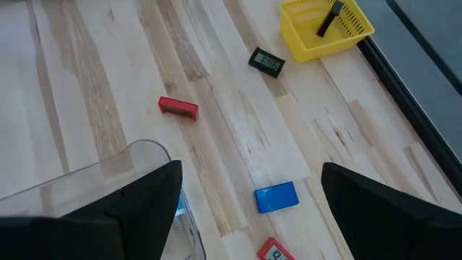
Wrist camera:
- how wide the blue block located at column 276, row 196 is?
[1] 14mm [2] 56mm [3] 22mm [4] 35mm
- 4
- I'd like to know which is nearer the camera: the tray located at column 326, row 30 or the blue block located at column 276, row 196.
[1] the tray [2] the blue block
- 2
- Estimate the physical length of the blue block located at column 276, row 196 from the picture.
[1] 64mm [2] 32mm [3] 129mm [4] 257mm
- 1
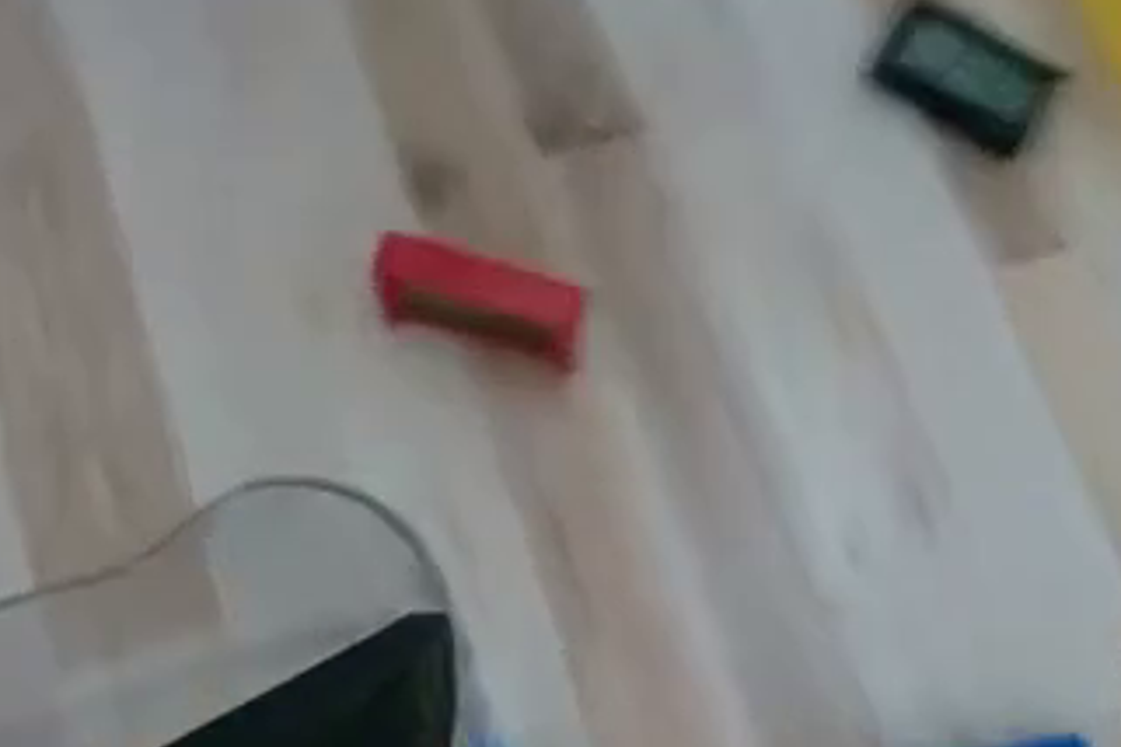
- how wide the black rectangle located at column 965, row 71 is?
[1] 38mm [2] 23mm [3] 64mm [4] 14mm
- 1
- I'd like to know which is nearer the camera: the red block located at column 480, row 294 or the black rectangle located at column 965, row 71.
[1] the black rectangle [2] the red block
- 2
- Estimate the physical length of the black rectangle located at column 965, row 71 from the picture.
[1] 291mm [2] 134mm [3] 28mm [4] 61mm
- 4
